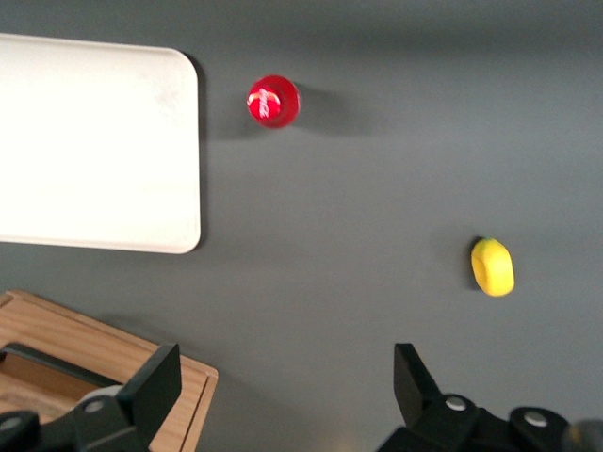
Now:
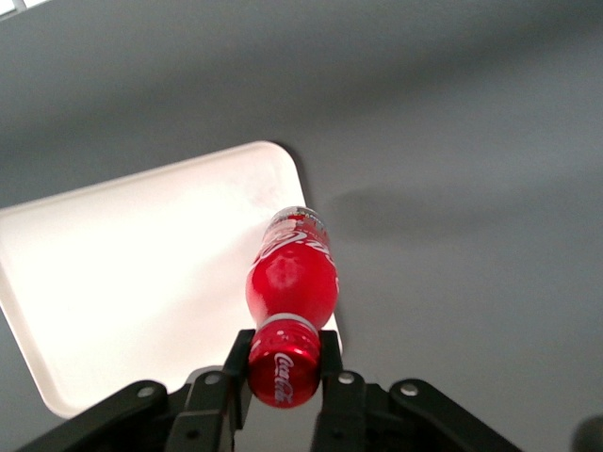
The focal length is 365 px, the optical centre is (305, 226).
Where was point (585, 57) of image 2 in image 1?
[435, 70]
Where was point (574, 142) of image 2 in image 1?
[411, 132]
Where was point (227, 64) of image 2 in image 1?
out of view
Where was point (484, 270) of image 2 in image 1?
[324, 209]
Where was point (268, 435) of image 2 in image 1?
[125, 295]
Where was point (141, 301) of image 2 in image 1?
[37, 153]
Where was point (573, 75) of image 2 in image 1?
[424, 81]
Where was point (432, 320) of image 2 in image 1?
[276, 237]
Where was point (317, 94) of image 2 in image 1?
[230, 25]
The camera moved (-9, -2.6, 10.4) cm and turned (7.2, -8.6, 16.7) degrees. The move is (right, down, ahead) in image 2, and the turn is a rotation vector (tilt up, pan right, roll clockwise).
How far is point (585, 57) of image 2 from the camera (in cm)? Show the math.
Same point in image 1: (435, 70)
Lens distortion: small
Corrected for the turn = (435, 70) rotated by (-7.2, 8.6, -16.7) degrees = (446, 76)
Parallax in x = 446 - 585 = -139 px
Pixels from centre = 446 - 305 = 141 px
Depth = (focal length × move right - pixels from centre × move ahead) / parallax = (365 × (-9) - 141 × 10.4) / (-139) = (-3285 - 1466.4) / (-139) = -4751.4 / (-139) = 34.2 cm
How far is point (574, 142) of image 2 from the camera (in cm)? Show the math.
Same point in image 1: (411, 132)
Lens distortion: small
Corrected for the turn = (411, 132) rotated by (-7.2, 8.6, -16.7) degrees = (442, 141)
Parallax in x = 442 - 574 = -132 px
Pixels from centre = 442 - 305 = 137 px
Depth = (focal length × move right - pixels from centre × move ahead) / parallax = (365 × (-9) - 137 × 10.4) / (-132) = (-3285 - 1424.8) / (-132) = -4709.8 / (-132) = 35.7 cm
